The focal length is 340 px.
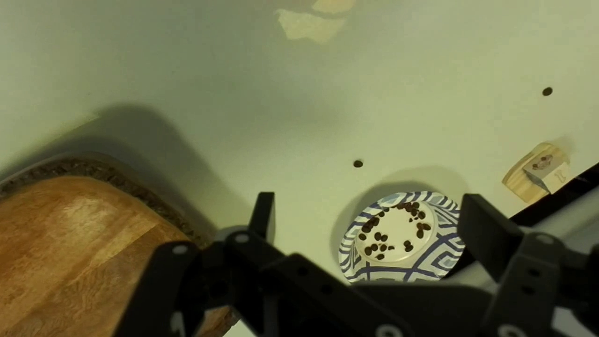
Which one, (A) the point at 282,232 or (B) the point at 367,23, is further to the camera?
(A) the point at 282,232

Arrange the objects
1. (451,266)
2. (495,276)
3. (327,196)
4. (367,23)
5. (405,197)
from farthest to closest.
(451,266)
(327,196)
(405,197)
(367,23)
(495,276)

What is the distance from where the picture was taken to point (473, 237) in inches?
5.75

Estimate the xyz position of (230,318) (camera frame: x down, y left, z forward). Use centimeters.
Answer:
(15.6, 7.5, 36.1)

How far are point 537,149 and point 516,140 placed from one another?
0.030m

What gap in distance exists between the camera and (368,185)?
384 mm

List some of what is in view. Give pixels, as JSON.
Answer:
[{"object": "pale screw", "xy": [388, 331]}]

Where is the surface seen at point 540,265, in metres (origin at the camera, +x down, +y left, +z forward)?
(0.026, -0.065, 0.094)

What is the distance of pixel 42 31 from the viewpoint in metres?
0.272

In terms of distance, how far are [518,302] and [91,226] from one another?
1.198 ft

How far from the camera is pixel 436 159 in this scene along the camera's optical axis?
381 mm

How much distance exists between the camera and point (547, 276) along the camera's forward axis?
89 mm

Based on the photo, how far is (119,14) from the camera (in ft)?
0.900

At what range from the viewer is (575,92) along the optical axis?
0.367 m

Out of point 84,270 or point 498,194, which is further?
point 498,194

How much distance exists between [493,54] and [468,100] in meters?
0.048

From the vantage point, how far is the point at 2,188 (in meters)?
0.271

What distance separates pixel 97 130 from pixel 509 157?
0.434m
